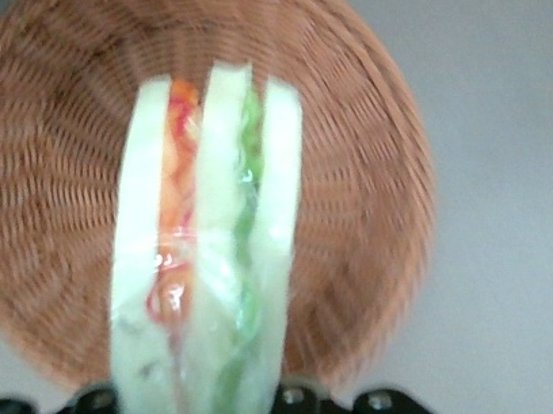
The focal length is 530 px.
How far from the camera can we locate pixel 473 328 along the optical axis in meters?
0.364

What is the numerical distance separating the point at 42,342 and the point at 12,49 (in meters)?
0.181

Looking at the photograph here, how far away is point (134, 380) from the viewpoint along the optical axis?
0.386ft

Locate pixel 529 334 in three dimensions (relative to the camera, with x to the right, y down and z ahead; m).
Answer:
(0.171, 0.086, 0.361)

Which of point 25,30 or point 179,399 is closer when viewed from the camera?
point 179,399

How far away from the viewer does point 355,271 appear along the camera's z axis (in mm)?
336

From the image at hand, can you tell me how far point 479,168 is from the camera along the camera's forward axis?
336 millimetres

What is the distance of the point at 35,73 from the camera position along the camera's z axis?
1.001ft

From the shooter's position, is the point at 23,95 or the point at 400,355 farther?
the point at 400,355

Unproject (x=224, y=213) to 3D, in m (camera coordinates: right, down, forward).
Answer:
(-0.013, 0.001, 0.128)

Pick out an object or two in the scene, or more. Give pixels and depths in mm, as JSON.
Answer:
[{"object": "sandwich", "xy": [205, 272], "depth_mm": 124}]

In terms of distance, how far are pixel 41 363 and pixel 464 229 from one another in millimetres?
283

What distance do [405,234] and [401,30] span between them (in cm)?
12.6

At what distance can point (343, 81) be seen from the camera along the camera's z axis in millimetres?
300

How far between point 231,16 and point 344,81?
0.250ft

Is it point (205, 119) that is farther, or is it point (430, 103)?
point (430, 103)

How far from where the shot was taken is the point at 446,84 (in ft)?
1.065

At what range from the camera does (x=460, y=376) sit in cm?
37.3
